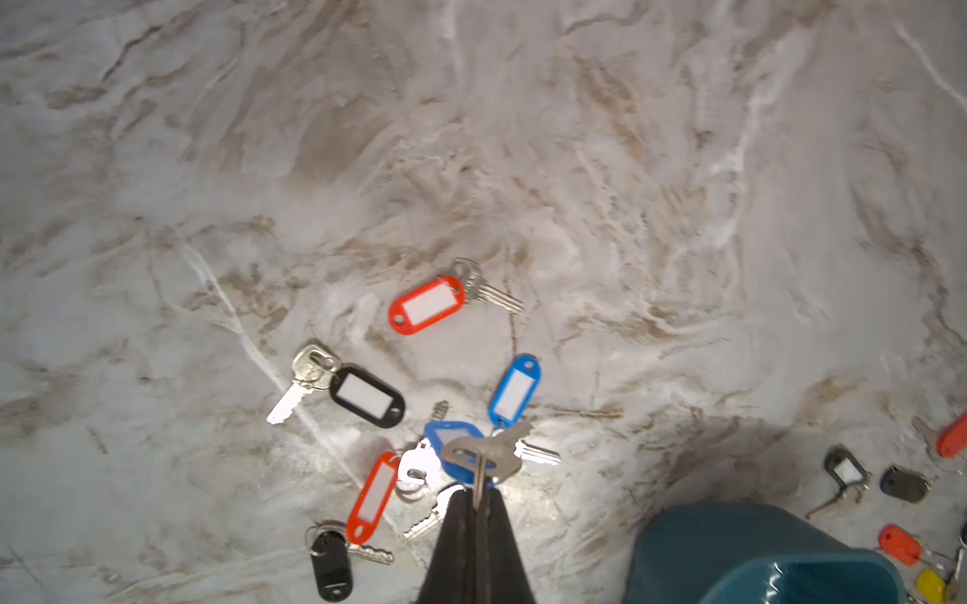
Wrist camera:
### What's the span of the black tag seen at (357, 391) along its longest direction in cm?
~4.7 cm

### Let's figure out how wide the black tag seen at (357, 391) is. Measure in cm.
~2.3 cm

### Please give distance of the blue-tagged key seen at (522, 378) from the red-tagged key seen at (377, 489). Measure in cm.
~10.7 cm

